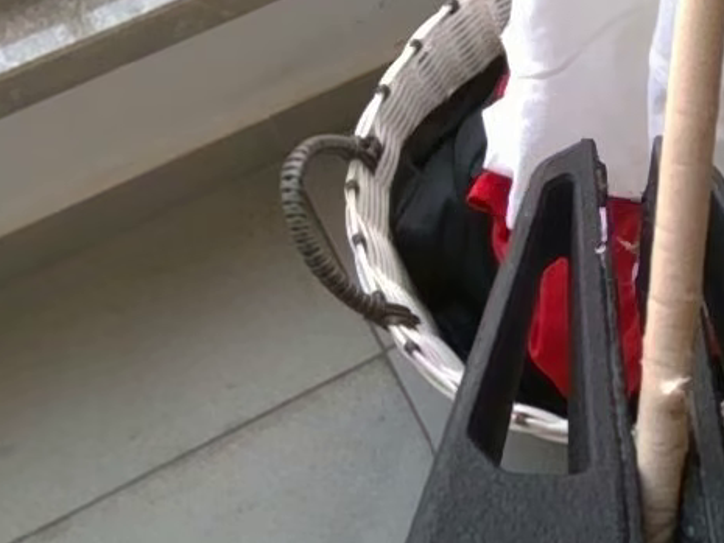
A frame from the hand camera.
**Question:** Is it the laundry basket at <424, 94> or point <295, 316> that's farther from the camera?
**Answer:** point <295, 316>

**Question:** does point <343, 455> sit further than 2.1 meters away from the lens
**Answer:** no

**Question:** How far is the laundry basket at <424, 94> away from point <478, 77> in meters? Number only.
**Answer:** 0.06

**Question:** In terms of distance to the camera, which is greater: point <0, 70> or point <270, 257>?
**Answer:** point <270, 257>

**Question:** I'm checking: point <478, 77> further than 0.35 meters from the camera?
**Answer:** yes

